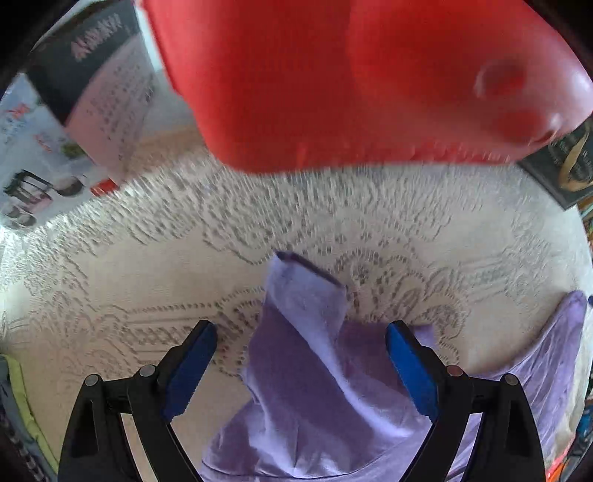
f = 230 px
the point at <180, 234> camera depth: 5.3 in
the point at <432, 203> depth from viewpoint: 6.1 in
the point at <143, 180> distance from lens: 5.6 in
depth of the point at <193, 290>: 5.0 in
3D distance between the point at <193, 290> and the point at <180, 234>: 1.5 in
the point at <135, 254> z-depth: 5.1 in
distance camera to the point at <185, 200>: 5.5 in
